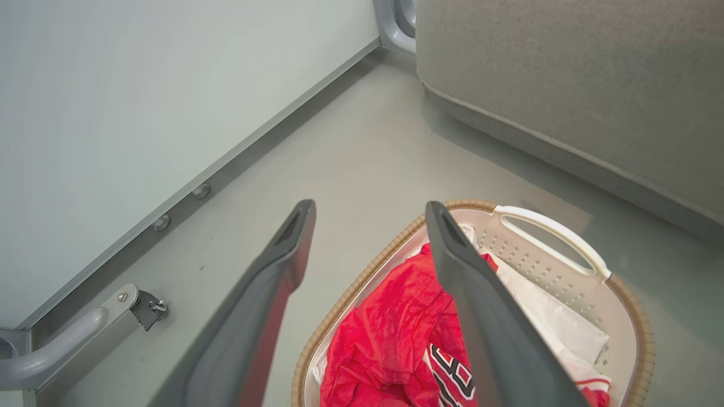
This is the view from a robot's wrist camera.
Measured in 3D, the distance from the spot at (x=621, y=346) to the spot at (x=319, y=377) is 294 millimeters.
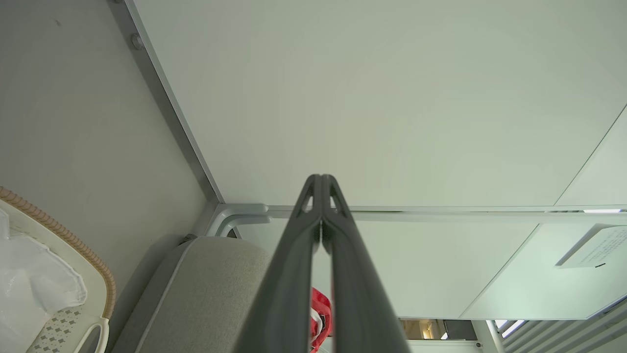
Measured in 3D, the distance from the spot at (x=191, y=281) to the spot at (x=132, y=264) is 180 millimeters.
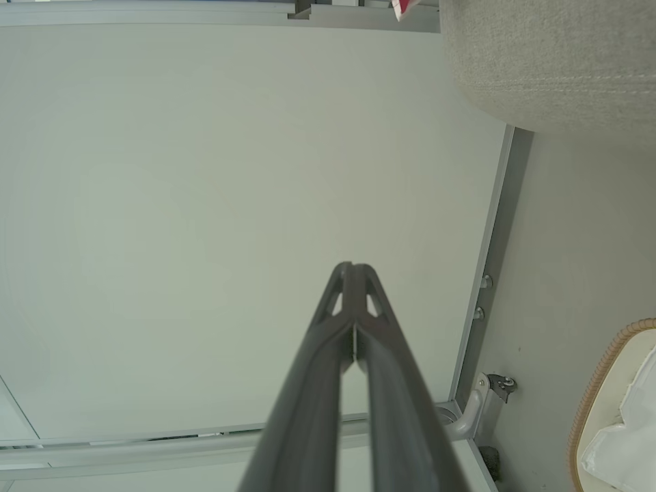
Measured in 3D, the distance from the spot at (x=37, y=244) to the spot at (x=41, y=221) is 61 millimeters.
